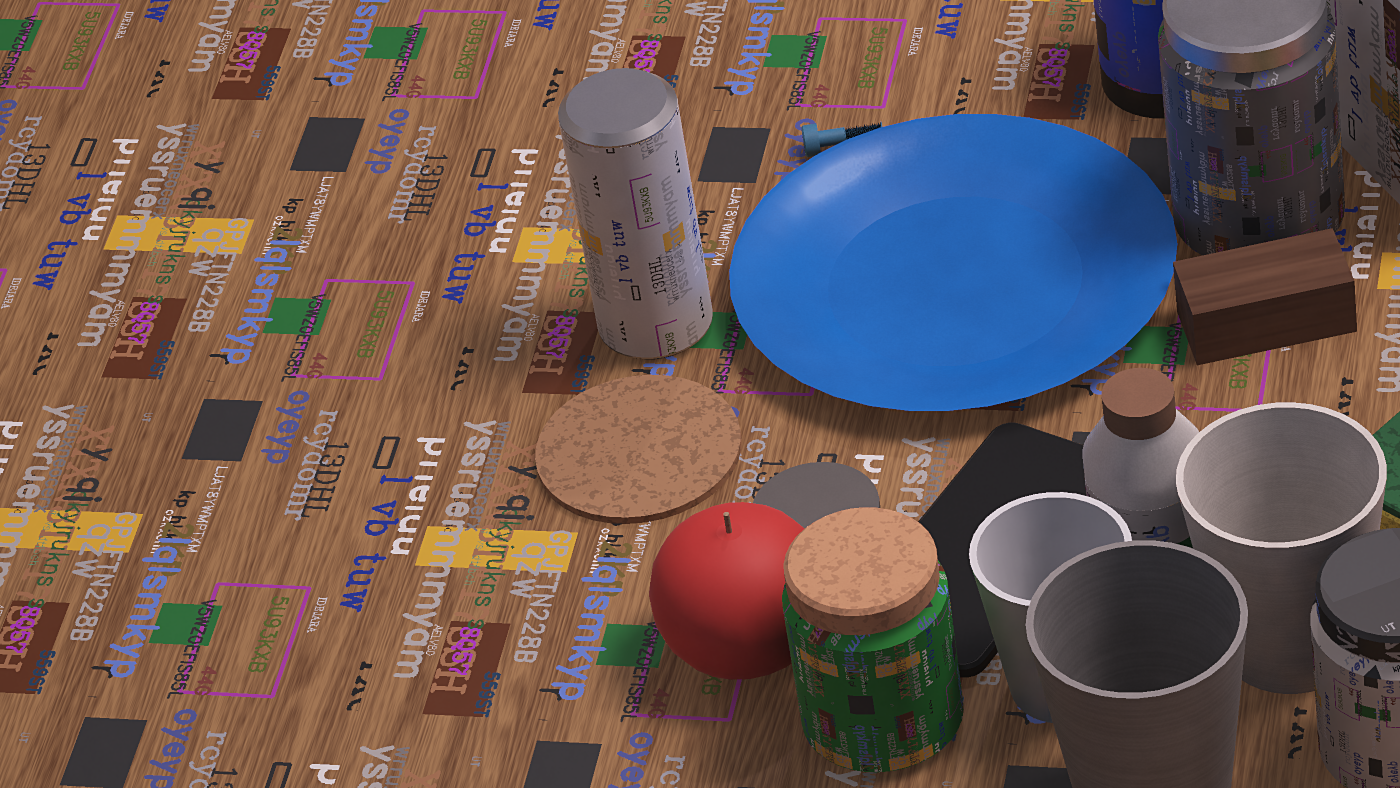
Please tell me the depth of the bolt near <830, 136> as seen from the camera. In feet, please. 7.9 ft
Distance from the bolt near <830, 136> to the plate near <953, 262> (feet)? 0.3 ft
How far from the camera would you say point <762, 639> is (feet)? 7.0 ft
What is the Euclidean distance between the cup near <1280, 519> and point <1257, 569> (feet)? 0.3 ft
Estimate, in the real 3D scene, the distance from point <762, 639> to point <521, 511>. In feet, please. 0.6 ft
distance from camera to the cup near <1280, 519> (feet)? 7.0 ft
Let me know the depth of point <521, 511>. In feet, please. 7.4 ft
